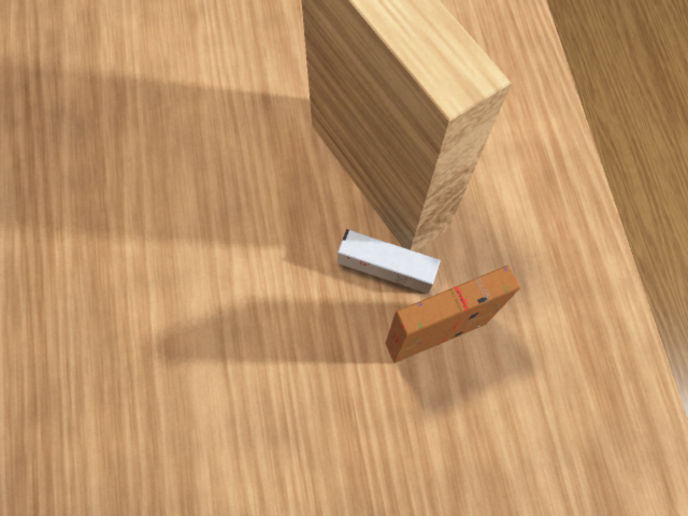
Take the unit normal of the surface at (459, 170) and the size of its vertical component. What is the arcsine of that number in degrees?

0

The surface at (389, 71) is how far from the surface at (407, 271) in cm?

16

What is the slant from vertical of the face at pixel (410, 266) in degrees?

90

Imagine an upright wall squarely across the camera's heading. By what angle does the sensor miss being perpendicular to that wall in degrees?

18

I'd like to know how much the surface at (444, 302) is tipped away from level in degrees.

0

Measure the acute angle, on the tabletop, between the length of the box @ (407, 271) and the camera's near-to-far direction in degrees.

71

